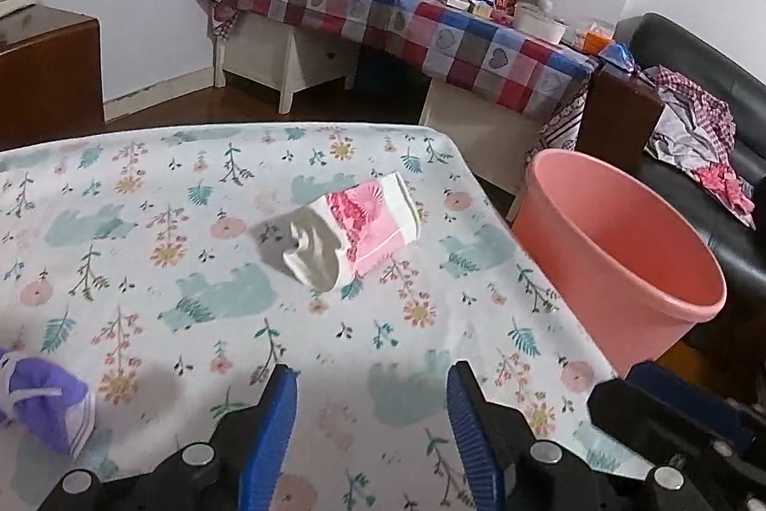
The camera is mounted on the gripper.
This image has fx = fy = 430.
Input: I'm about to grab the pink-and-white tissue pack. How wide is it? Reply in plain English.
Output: The pink-and-white tissue pack: about 53 millimetres.
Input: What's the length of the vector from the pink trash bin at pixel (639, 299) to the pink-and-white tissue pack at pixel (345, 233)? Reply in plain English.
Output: It's about 202 millimetres.
